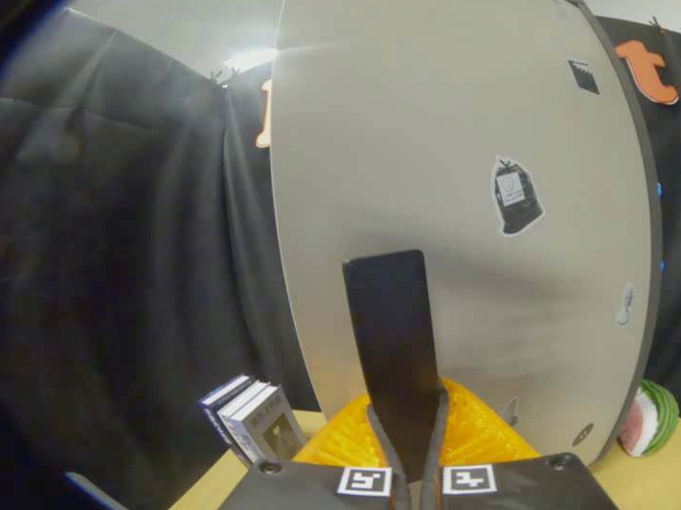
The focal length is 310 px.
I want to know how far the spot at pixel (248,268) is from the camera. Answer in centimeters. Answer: 91.7 cm
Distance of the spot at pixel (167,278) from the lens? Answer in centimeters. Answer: 77.1 cm
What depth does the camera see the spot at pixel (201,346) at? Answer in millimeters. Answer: 821 mm
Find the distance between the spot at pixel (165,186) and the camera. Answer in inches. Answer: 30.5 in
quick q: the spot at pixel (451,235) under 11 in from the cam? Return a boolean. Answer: true
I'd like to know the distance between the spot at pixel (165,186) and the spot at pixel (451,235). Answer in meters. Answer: 0.875 m
